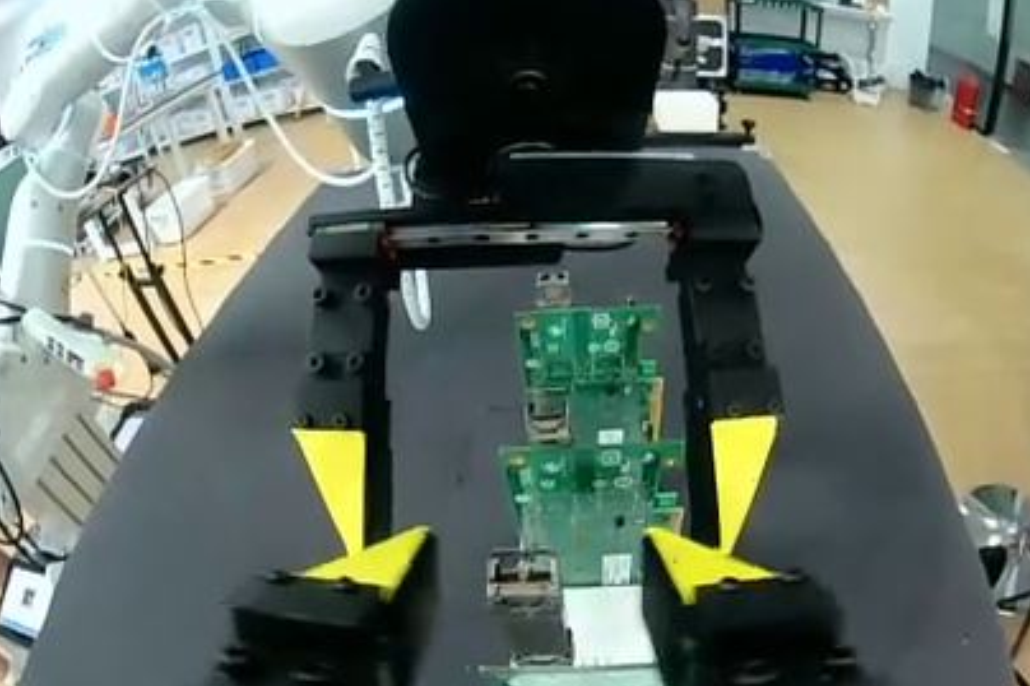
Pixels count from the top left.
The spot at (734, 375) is 0.191 metres above the table.
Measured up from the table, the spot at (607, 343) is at 0.127 metres.
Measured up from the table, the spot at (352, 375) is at 0.195 metres.
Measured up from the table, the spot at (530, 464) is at 0.137 metres.
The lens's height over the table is 0.291 metres.
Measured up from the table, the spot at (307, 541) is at 0.000 metres.
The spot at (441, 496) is 0.000 metres above the table.
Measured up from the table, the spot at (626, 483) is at 0.122 metres.
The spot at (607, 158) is 0.231 metres above the table.
